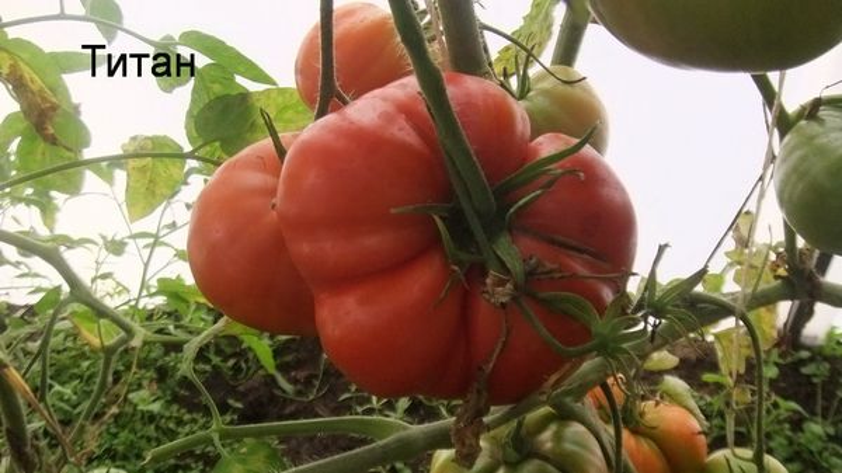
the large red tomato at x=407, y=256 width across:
0.11 m.
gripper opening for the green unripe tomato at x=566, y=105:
0.04 m.
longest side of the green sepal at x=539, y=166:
0.04 m.
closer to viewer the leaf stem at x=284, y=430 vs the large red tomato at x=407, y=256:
The large red tomato.
